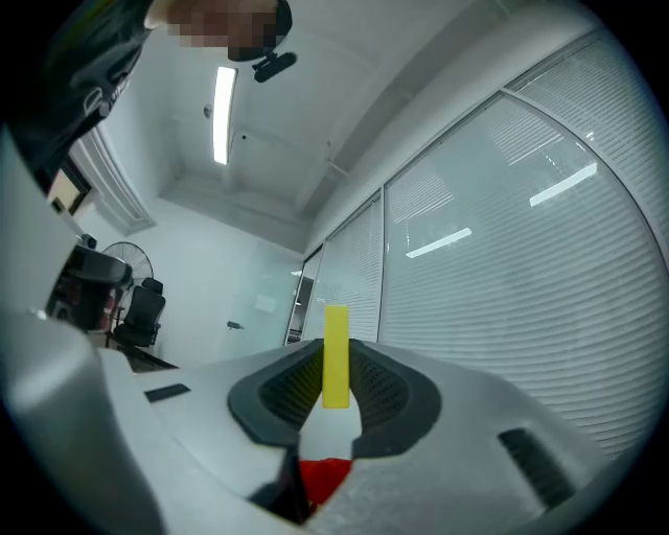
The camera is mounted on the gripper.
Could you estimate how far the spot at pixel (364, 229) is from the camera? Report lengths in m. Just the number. 1.23
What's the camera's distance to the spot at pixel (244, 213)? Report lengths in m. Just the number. 2.44
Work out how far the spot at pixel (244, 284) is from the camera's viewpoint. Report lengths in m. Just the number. 2.05
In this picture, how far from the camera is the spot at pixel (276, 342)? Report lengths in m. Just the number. 2.05
